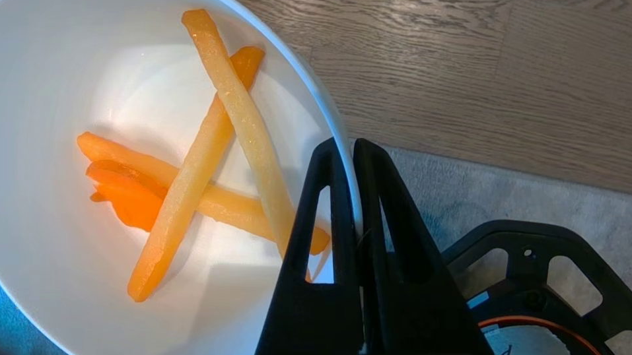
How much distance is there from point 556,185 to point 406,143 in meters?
0.255

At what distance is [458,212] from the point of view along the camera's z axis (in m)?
0.731

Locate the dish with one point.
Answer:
[90, 125]

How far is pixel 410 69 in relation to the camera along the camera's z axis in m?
0.696

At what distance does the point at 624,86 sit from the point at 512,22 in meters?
0.200

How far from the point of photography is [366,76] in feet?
2.321

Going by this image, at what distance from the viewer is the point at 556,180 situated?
69.8cm

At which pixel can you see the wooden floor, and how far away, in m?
[519,45], 0.664 m

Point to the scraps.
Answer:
[202, 164]

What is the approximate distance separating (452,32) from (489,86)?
106 mm

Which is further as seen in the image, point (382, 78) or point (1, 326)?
point (1, 326)

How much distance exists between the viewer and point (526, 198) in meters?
0.711

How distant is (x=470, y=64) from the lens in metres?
0.681

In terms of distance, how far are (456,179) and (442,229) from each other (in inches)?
3.55

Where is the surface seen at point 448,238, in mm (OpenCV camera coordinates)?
(230, 106, 739)

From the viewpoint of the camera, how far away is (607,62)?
25.58 inches

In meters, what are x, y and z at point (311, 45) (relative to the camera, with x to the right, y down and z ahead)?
(-0.008, -0.223, 0.709)

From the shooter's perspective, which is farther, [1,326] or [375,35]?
[1,326]

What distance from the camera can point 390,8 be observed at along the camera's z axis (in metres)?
0.680
